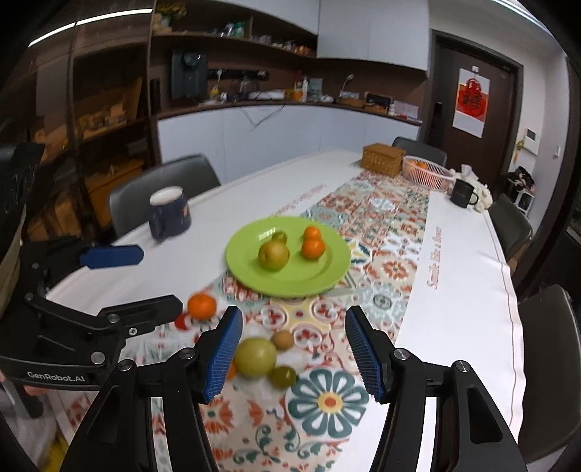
Comparing how far the point at x=156, y=275 and the point at x=135, y=206 are from the camera, the farther is the point at x=135, y=206.
Relative to the point at x=148, y=394, the point at x=289, y=390 is further back by 16.4 centimetres.
Of the point at x=446, y=306 and the point at x=412, y=92, the one farther from the camera is the point at x=412, y=92.
The range from the camera to the point at x=277, y=424 is 18.8 centimetres.
